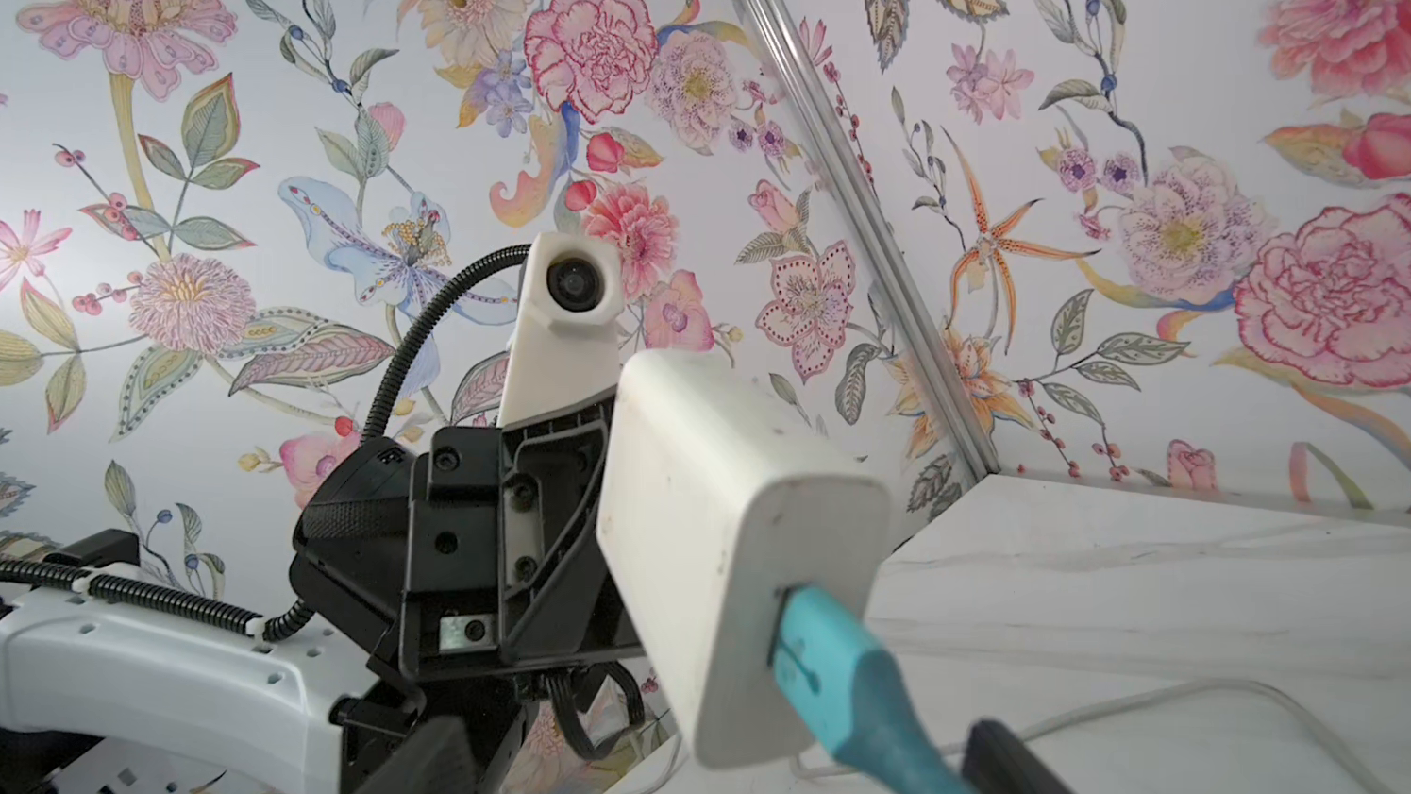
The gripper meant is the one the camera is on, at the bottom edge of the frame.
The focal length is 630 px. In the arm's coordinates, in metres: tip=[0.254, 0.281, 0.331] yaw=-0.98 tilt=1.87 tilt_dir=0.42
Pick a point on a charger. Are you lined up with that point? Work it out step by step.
Charger: at (743, 549)
Going straight down, the gripper lands at: (719, 766)
Gap right in the picture ≈ 0.019 m
Gap up in the picture ≈ -0.008 m (measured parallel to the ground, though from here the point appears above the landing spot)
Picture right, in the arm's axes = (cos(yaw), sin(yaw)) = (cos(-0.98), sin(-0.98)) = (0.557, -0.830)
Picture up, in the arm's axes = (-sin(yaw), cos(yaw)) = (0.830, 0.557)
Move = gap right * picture right + gap up * picture up = 0.019 * (0.557, -0.830) + (-0.008) * (0.830, 0.557) = (0.004, -0.020) m
Goal = tip + move = (0.254, 0.281) + (0.004, -0.020) = (0.258, 0.261) m
Distance to move = sqrt(0.004^2 + (-0.020)^2) = 0.02040 m
Lined up (within 0.02 m)? 0.02040 >= 0.02, so no
